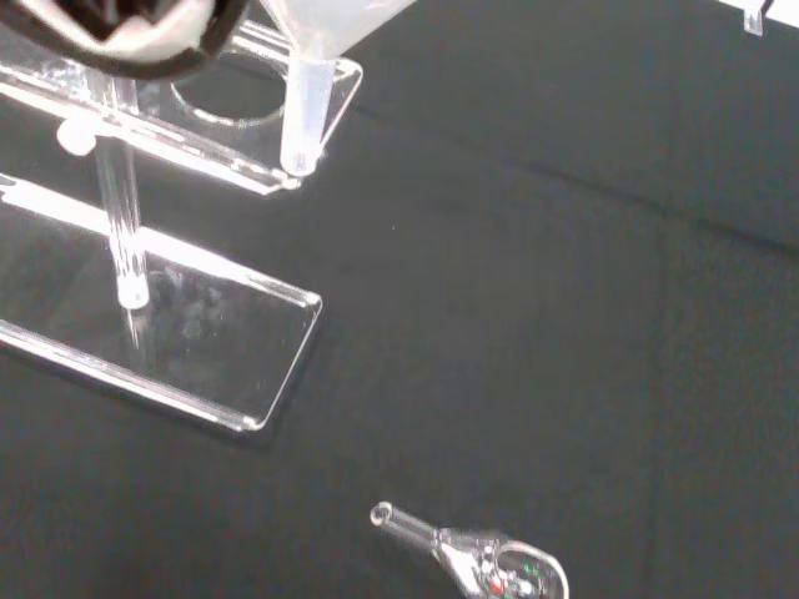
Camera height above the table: 391 mm.
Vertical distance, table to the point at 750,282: 0 mm.
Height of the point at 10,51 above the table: 183 mm.
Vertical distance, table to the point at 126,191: 100 mm.
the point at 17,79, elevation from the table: 182 mm.
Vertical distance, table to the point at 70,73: 184 mm.
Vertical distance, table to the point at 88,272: 0 mm.
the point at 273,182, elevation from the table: 183 mm.
